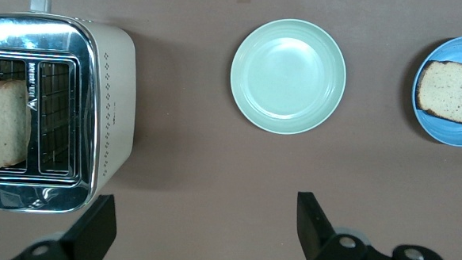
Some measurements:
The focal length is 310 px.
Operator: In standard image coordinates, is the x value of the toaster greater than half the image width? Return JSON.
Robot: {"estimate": "no"}
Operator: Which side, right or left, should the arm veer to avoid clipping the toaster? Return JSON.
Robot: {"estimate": "right"}
